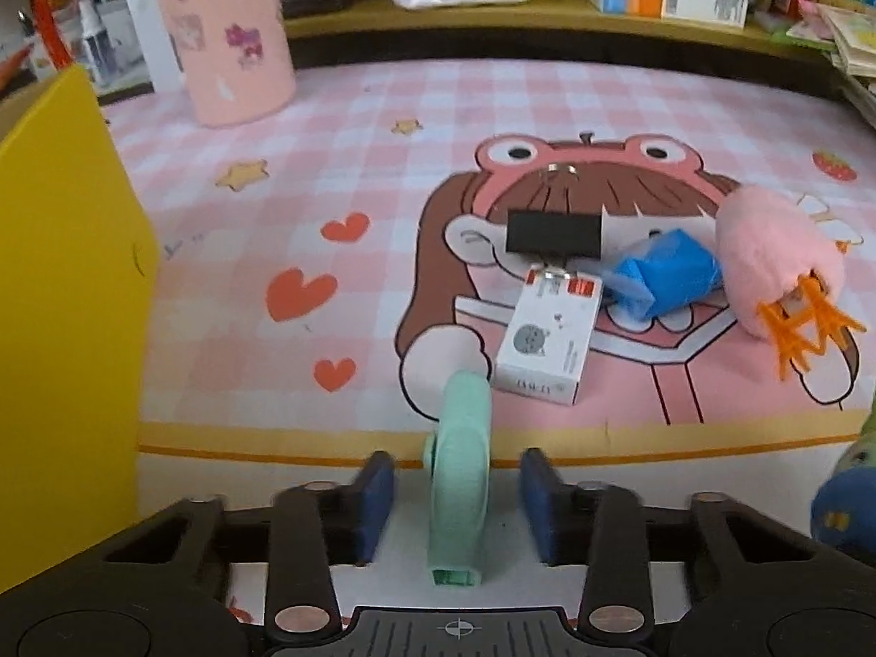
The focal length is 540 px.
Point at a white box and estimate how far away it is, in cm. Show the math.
Position in the image: (549, 337)
Edge pixels: (509, 322), (589, 344)
Size in the image = √((589 - 509)² + (344 - 322)²) = 83 px
Actual size ≈ 3.0 cm
Depth = focal length · actual size / size in the image = 540 · 3.0 / 83 = 19.5 cm
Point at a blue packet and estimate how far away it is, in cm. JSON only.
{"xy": [668, 269], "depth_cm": 19.6}
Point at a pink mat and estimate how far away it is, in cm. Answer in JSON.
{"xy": [316, 183], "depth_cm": 28.8}
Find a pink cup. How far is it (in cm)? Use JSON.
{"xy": [222, 18], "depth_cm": 28.9}
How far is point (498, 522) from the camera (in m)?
0.159
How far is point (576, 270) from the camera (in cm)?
21.1
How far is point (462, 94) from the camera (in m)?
0.359
